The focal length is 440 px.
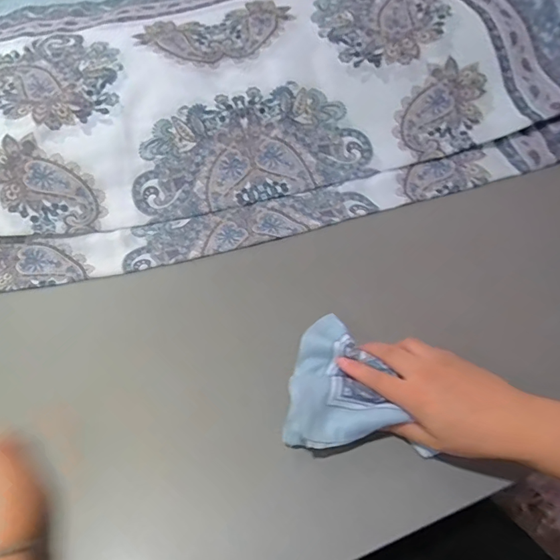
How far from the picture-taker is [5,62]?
24.26 inches

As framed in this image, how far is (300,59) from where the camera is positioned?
2.184 feet

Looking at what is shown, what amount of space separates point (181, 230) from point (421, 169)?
0.34 metres

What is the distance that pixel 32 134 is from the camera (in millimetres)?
529

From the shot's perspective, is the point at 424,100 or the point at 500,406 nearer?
the point at 500,406

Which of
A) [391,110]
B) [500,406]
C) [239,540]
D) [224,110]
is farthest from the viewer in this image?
[391,110]

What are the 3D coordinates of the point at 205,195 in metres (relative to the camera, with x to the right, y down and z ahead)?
(-0.105, -0.109, 0.582)

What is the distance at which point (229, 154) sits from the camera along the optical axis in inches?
23.81

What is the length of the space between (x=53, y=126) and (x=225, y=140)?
0.23m

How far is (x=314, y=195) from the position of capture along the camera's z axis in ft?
2.02

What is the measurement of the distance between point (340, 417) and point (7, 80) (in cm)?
63.4

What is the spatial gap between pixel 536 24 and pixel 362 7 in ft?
0.84

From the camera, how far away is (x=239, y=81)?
0.64 metres

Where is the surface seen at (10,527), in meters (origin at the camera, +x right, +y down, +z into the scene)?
(-0.218, 0.201, 0.303)

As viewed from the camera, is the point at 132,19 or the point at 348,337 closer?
the point at 348,337

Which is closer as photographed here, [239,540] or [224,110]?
[239,540]

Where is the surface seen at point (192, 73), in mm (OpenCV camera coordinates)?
(-131, -288, 628)

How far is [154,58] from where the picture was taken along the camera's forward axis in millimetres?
621

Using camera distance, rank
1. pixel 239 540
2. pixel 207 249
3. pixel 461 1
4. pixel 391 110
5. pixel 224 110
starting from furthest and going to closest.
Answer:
1. pixel 461 1
2. pixel 391 110
3. pixel 224 110
4. pixel 207 249
5. pixel 239 540

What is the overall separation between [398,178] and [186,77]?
324mm

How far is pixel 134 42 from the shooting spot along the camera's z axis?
646 mm

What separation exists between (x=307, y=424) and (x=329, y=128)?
0.44m

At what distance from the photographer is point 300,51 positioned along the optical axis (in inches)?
26.59
